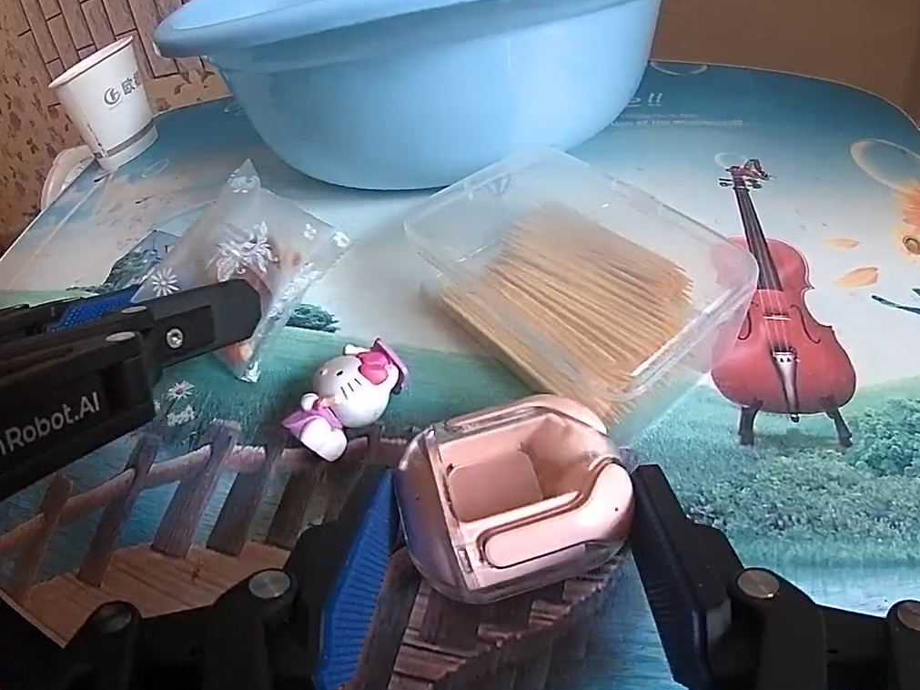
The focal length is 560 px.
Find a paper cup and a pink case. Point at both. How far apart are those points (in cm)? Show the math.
Paper cup: pixel (102, 94), depth: about 28.0 cm
Pink case: pixel (511, 496), depth: about 10.8 cm
Offset across the image: about 34.1 cm
Depth offset = 28.0 - 10.8 = 17.2 cm
Total distance = sqrt(offset across the image^2 + depth offset^2) = sqrt(34.1^2 + 17.2^2) = 38.2 cm
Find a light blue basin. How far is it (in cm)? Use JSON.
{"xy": [400, 56], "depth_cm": 15.4}
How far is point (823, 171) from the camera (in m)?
0.214
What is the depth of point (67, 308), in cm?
13.3
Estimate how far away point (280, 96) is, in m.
0.174
